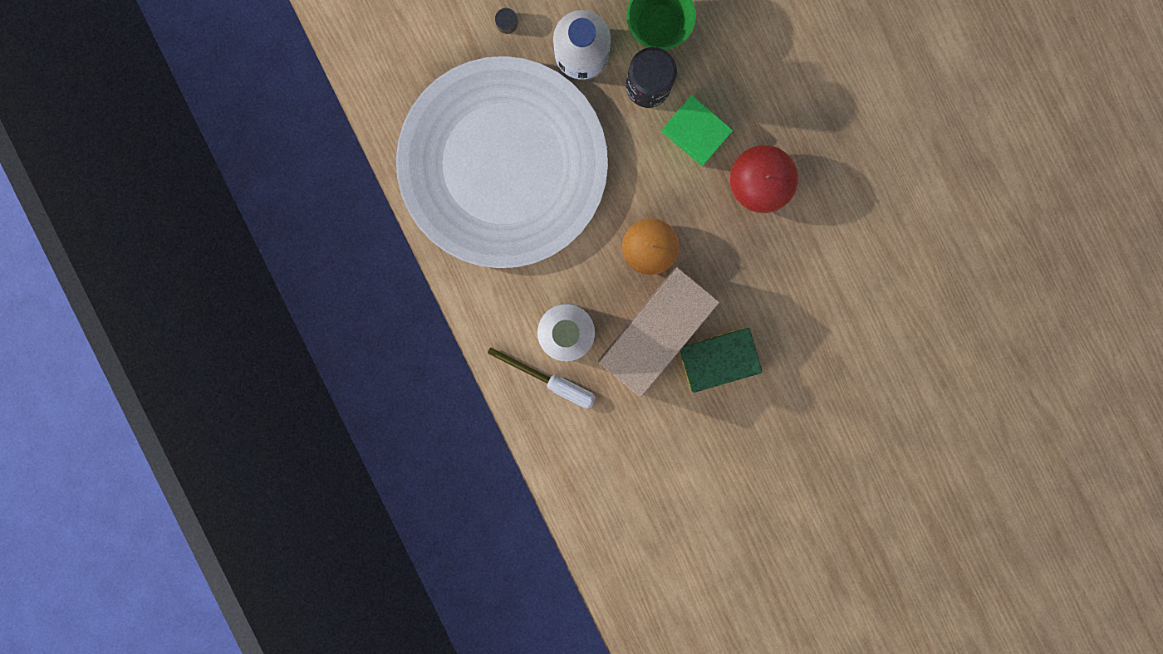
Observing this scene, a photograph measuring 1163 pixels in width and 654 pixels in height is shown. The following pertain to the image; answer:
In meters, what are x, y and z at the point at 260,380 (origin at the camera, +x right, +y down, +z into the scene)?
(-0.455, 0.076, 2.416)

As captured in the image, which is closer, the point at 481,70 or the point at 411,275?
the point at 481,70

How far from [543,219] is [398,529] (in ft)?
3.515

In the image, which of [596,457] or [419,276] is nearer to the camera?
[596,457]

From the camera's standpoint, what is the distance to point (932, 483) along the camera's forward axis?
201.8 cm

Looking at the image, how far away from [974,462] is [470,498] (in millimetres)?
1128

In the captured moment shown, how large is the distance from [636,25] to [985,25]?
1.350 ft

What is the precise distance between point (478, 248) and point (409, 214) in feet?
0.306

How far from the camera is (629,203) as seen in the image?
2.012 meters

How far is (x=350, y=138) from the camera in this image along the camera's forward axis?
2.915 m

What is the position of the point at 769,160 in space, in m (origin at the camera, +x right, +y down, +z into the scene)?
(0.214, -0.190, 1.943)

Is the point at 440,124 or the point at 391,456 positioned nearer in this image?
the point at 440,124

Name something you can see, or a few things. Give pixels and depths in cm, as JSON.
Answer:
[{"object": "bottle", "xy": [581, 45], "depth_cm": 184.3}, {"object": "sponge", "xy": [720, 359], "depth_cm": 198.4}]

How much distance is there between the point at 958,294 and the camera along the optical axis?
2.014 m

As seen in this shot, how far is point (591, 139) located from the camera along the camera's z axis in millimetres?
1993

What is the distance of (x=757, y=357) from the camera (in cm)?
198.4

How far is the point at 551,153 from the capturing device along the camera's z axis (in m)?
2.007

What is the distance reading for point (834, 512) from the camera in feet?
6.623
